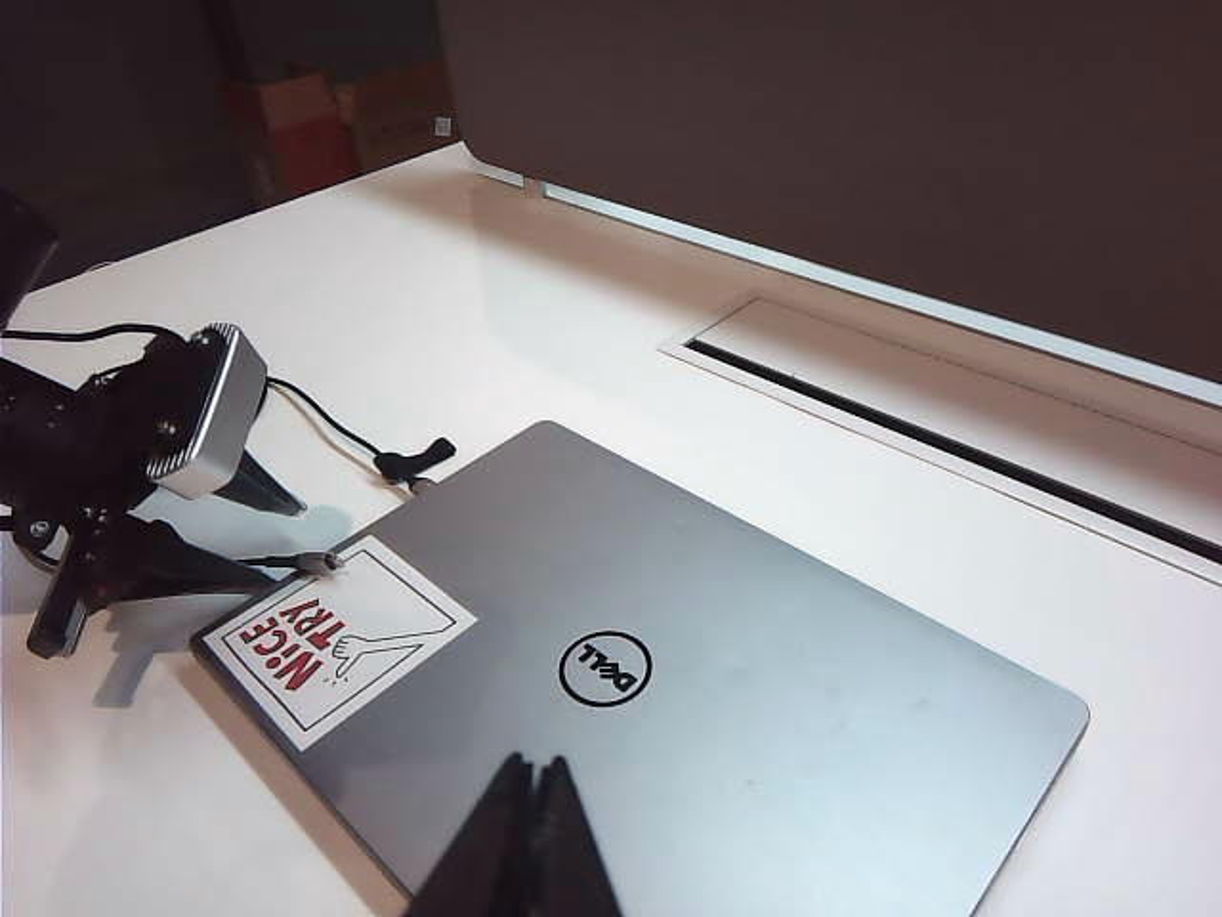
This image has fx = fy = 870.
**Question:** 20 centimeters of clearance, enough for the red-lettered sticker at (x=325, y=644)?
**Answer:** Yes

